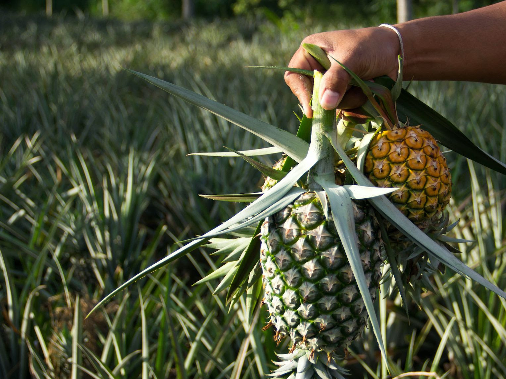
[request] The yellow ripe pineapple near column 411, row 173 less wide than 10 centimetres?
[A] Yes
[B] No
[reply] [A]
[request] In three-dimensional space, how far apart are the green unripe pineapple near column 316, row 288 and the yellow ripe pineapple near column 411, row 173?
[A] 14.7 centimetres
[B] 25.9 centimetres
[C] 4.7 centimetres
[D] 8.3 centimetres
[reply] [A]
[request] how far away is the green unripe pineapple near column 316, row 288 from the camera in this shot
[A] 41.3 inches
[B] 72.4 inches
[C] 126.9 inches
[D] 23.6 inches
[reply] [D]
